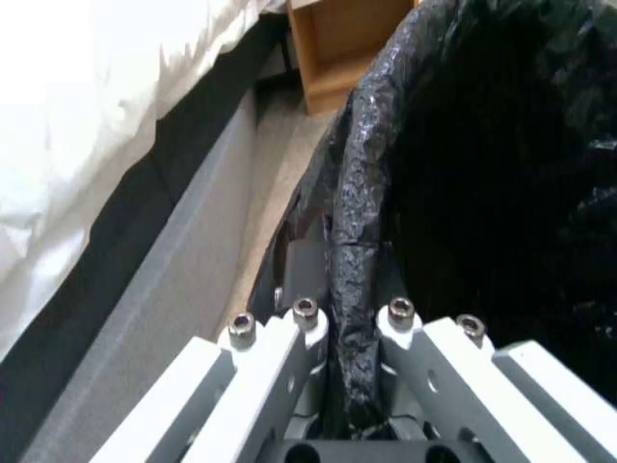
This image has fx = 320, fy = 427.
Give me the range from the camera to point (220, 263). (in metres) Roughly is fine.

It's about 0.62 meters away.

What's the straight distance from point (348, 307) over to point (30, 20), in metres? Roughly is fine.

Roughly 0.38 meters.

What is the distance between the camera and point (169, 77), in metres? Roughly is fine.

The depth is 0.46 meters.

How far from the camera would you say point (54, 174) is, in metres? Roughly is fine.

Roughly 0.30 meters.

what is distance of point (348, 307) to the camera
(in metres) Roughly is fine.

Point (348, 307) sits about 0.10 meters away.

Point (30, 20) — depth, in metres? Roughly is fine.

Close to 0.29 meters.

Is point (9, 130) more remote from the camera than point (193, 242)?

no

